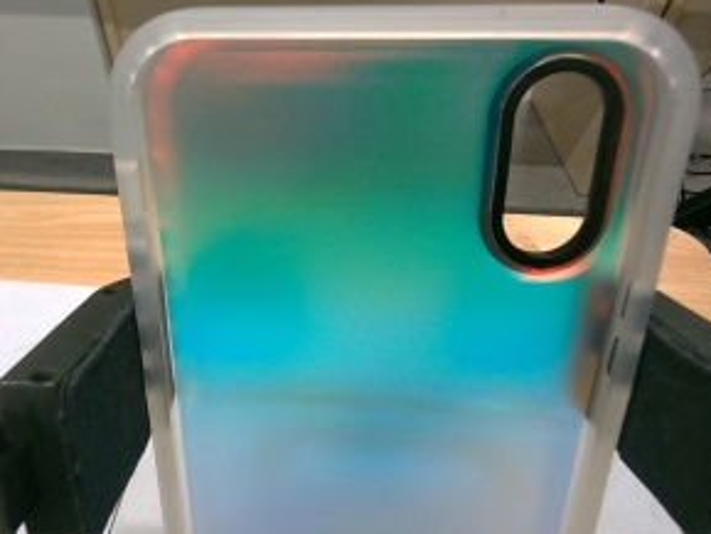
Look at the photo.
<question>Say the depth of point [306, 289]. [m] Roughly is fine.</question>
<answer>0.08 meters</answer>
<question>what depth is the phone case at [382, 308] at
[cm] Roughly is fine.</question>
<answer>8 centimeters</answer>
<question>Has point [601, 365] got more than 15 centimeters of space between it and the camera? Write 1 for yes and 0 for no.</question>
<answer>0</answer>
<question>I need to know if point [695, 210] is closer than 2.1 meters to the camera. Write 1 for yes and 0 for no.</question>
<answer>1</answer>
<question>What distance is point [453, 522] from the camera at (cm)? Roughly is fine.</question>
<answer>9 centimeters</answer>
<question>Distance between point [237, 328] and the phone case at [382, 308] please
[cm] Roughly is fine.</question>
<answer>2 centimeters</answer>
